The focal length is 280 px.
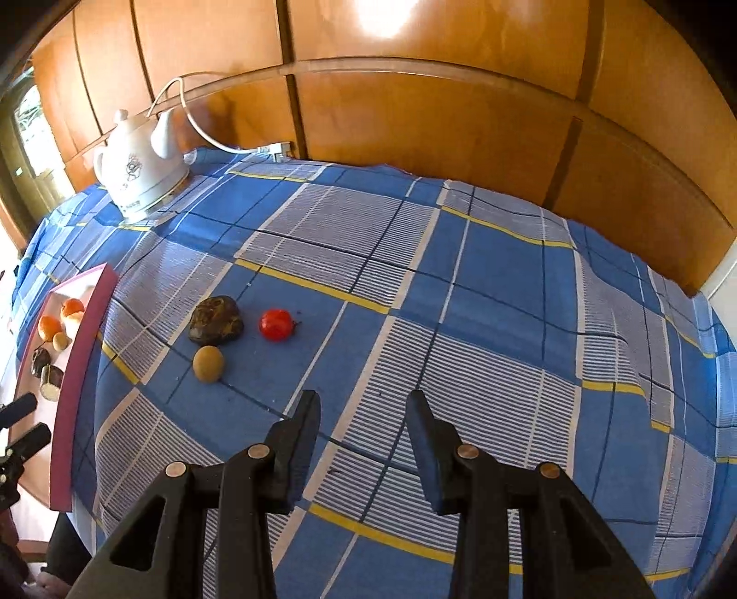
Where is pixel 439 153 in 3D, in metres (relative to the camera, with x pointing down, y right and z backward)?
(-0.231, 0.105, -0.328)

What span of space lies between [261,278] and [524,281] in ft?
0.832

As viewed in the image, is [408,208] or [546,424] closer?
[546,424]

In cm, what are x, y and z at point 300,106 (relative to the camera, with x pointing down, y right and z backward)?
(-33.0, -9.6, -33.4)

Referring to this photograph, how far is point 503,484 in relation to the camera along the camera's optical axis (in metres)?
0.061

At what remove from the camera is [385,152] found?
0.357m

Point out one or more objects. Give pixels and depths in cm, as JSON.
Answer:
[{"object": "dark fruit", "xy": [215, 320], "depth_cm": 20.4}, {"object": "tan round fruit", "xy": [208, 364], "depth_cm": 18.7}, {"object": "red fruit", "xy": [277, 324], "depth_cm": 20.6}]

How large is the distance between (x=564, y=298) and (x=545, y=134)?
21.3cm

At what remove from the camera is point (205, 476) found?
65 mm

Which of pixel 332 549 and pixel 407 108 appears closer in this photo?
pixel 332 549

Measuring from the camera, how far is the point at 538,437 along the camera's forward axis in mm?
165

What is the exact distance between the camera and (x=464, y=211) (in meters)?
0.297

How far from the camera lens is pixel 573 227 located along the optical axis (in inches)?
11.34

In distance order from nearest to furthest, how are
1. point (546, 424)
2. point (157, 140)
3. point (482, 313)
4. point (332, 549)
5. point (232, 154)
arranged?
point (332, 549)
point (546, 424)
point (482, 313)
point (157, 140)
point (232, 154)

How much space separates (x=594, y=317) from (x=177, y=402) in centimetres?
37.7

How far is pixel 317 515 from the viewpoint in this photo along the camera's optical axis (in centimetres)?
14.6

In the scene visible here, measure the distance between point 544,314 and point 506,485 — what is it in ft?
0.678

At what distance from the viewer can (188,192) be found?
0.369 meters
